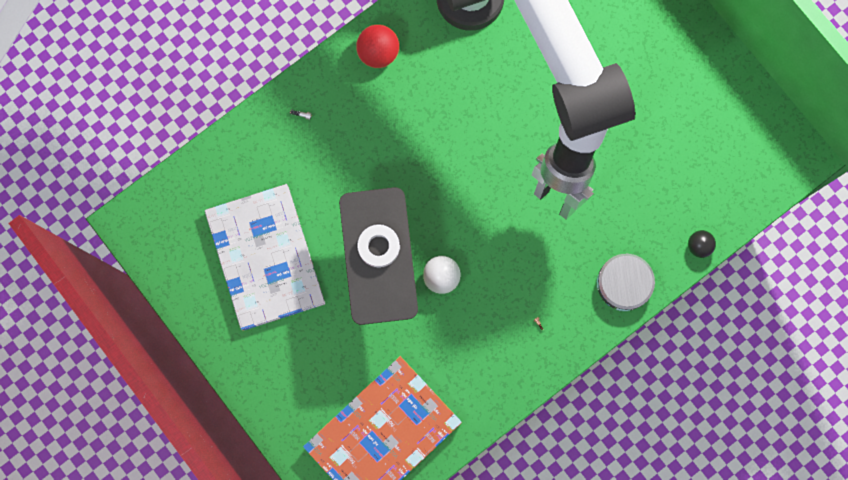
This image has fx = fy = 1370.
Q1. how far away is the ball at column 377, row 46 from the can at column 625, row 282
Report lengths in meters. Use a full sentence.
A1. Measured in 3D, the distance from the can at column 625, row 282 to the ball at column 377, row 46 is 0.52 m.

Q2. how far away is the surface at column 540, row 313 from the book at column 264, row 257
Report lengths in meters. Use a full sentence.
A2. Measured in 3D, the distance from the book at column 264, row 257 to the surface at column 540, row 313 is 0.43 m.

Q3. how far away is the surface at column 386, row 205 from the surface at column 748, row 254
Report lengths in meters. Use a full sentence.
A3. Measured in 3D, the distance from the surface at column 748, row 254 to the surface at column 386, row 205 is 1.14 m.

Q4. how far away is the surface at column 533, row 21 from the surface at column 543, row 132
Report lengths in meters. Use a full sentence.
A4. Measured in 3D, the distance from the surface at column 543, row 132 to the surface at column 533, row 21 is 0.35 m.

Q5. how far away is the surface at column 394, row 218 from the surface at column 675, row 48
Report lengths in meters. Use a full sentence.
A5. Measured in 3D, the distance from the surface at column 675, row 48 to the surface at column 394, row 218 is 0.54 m.

